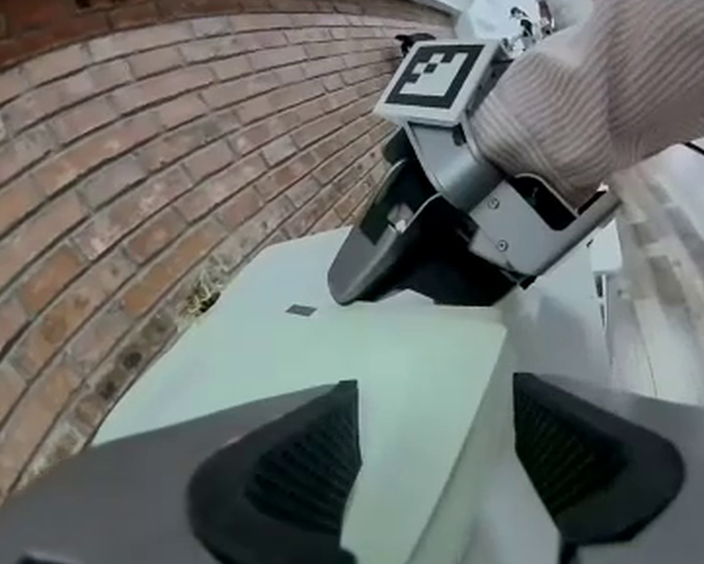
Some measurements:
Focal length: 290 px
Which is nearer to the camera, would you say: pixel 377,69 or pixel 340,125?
Pixel 340,125.
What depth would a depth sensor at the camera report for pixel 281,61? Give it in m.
About 0.699 m.
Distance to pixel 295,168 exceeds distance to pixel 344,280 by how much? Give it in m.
About 0.543 m.
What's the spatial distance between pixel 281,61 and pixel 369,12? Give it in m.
About 0.752 m.
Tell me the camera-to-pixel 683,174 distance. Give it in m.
About 0.864 m.
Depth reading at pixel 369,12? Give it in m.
About 1.033 m.
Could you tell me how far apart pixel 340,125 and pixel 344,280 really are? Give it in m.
About 0.844 m.
